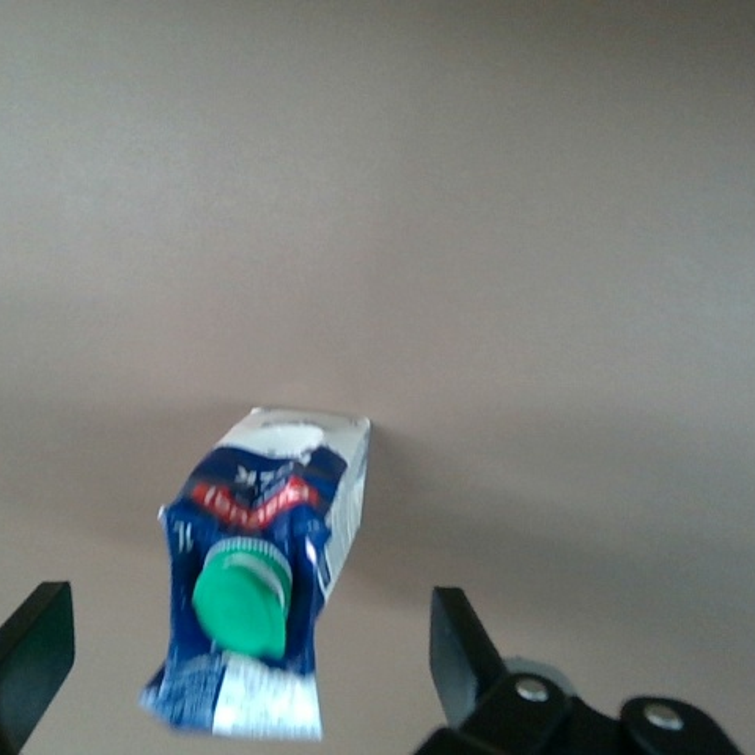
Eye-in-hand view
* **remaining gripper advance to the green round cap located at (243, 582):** 2.4 cm
